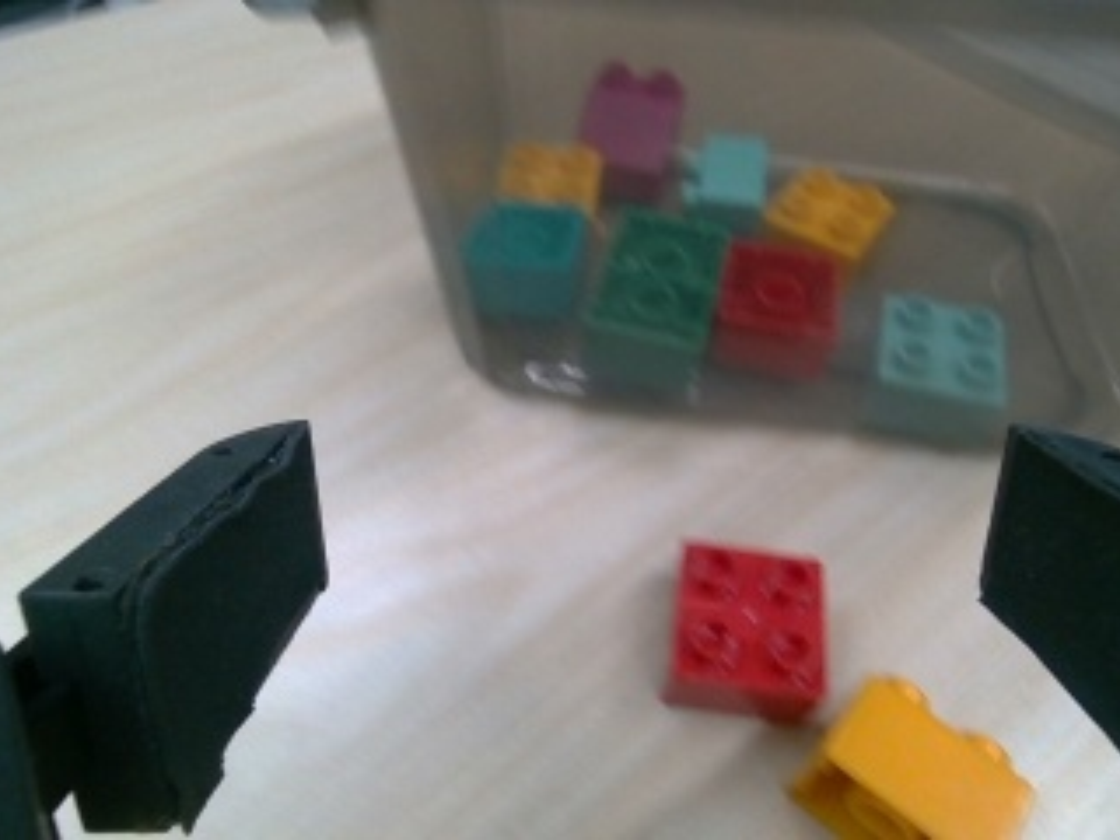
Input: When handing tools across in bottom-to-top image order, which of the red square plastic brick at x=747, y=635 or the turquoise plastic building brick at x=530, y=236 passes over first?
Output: The red square plastic brick
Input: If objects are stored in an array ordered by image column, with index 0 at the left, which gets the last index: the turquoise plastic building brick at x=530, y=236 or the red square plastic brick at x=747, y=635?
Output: The red square plastic brick
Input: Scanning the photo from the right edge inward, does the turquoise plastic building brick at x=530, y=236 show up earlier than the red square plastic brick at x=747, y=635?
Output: No
